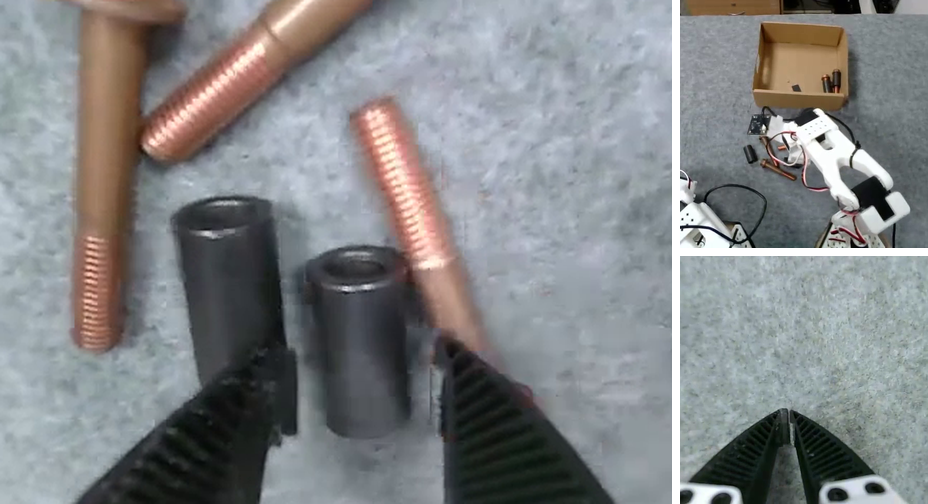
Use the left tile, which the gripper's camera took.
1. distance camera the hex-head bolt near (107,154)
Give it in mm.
107 millimeters, roughly.
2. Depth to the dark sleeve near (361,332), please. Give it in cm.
The dark sleeve near (361,332) sits about 11.3 centimeters away.
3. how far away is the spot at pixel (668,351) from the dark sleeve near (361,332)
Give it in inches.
Somewhere around 2.4 inches.
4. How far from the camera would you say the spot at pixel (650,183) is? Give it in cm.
The camera is 11.0 centimeters from the spot at pixel (650,183).
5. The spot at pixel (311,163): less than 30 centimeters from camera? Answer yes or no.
yes
